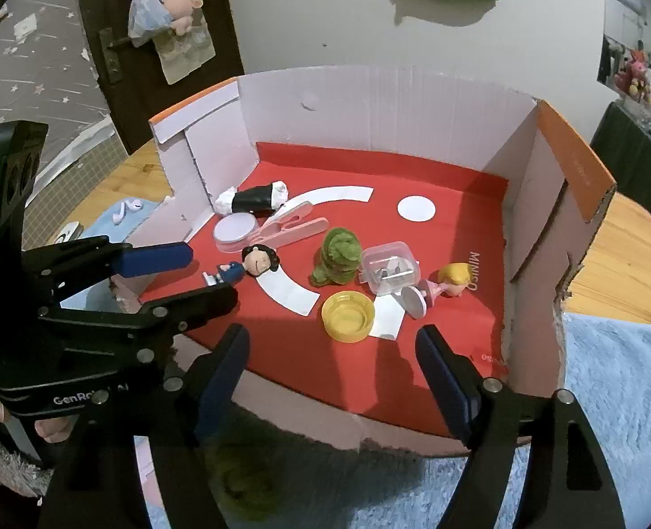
1. Seen from the camera, which is farther off, the yellow cap at [347, 316] or the red floor at [449, 221]?
red floor
2. Tell me the distance from the camera to the point at [496, 360]. (Unit: cm) Number only.
12.8
3. What depth does the camera see the point at [494, 277] at in cm? Number only.
16.7
4. distance from camera to the point at [404, 137] in cm? Number only.
21.4
5. Is the point at [217, 197] less than 20 centimeters out from the lens? Write 1 for yes and 0 for no.
0
6. How big is the depth gap between the point at [238, 59] and the point at [323, 67] in cm? Number only.
98.9
7. What's the distance from my viewpoint to the point at [479, 183] in cm? Number only.
20.8
